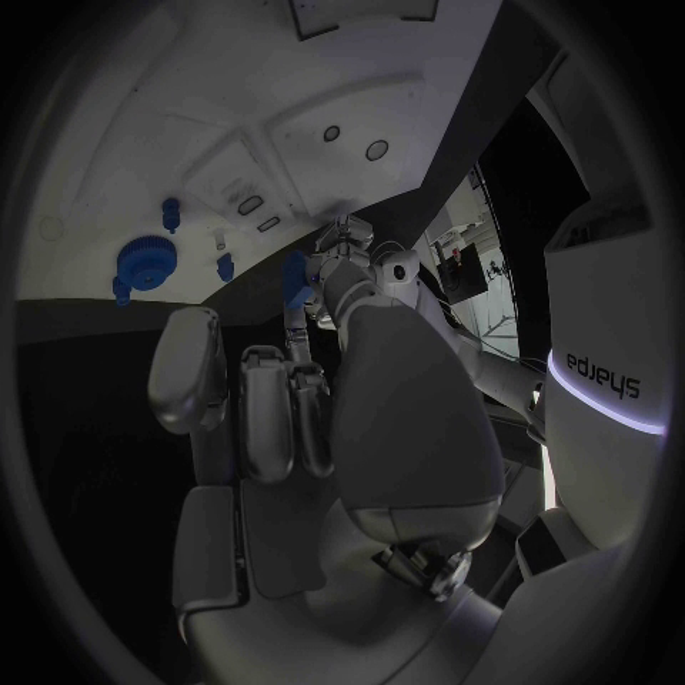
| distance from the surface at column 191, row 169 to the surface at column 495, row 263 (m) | 4.130 |
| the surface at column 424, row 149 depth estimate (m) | 0.151 |
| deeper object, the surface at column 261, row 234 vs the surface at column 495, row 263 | surface at column 495, row 263 |
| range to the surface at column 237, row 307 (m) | 0.424 |
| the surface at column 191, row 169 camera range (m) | 0.087 |
